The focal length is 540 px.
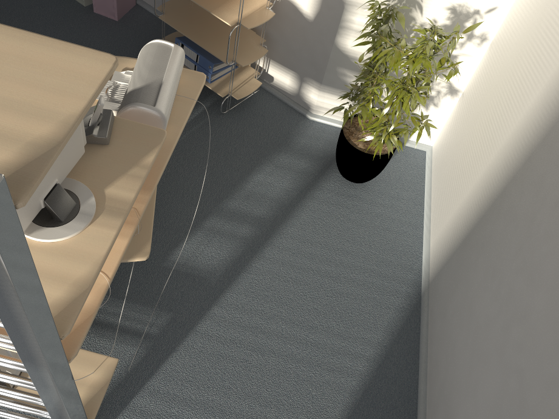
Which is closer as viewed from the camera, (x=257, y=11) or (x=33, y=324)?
(x=33, y=324)

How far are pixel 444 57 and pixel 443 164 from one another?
0.82m

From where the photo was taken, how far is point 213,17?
3.29 metres

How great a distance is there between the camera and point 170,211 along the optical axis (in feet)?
9.29

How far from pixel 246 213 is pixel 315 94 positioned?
0.95 m

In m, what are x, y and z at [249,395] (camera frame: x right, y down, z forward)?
(-0.13, 0.80, 2.32)

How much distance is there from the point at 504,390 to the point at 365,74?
1802 mm

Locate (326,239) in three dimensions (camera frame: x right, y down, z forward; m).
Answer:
(0.25, 0.16, 2.89)

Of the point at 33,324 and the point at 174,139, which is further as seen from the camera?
the point at 174,139

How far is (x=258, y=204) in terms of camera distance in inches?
116

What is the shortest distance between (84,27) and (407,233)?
251 centimetres

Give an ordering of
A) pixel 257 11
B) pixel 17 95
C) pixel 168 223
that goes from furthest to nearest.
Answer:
1. pixel 257 11
2. pixel 168 223
3. pixel 17 95

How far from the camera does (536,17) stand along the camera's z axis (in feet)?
7.57

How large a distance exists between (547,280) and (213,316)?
144 centimetres

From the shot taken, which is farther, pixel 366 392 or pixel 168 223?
pixel 168 223

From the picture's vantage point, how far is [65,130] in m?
1.10

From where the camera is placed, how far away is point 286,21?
3.15m

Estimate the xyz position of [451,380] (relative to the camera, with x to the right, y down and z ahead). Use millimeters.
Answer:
(703, 700, 2203)

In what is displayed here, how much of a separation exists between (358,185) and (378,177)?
6.3 inches

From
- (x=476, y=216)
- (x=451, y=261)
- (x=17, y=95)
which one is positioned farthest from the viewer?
(x=451, y=261)

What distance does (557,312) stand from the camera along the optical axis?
1576 mm

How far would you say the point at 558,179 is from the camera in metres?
1.77

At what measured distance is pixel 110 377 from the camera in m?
2.13
